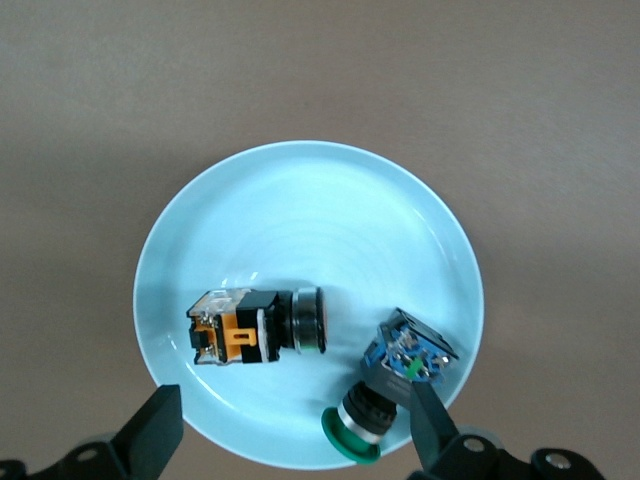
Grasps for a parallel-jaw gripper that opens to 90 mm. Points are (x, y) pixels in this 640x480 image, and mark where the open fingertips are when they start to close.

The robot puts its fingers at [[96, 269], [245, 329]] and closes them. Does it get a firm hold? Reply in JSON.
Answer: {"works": false, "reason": "finger_hits_object"}

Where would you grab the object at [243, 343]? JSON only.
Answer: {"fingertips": [[186, 325], [344, 302]]}

